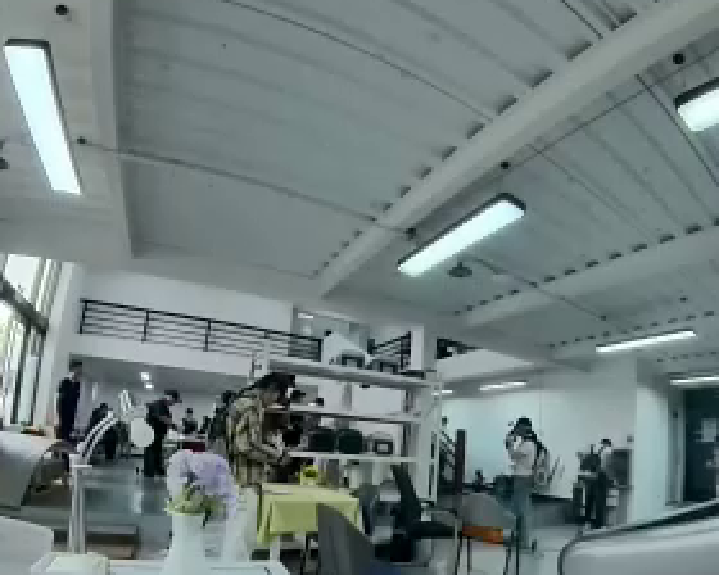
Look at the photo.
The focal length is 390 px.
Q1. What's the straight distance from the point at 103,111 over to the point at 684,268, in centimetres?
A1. around 441.1 centimetres

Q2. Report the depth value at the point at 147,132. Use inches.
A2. around 89.3 inches

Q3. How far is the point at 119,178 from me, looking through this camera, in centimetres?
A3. around 236.3 centimetres

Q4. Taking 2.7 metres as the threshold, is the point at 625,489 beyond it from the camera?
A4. yes

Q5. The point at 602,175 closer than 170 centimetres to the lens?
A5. no

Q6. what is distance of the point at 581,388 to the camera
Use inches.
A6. around 191.4 inches

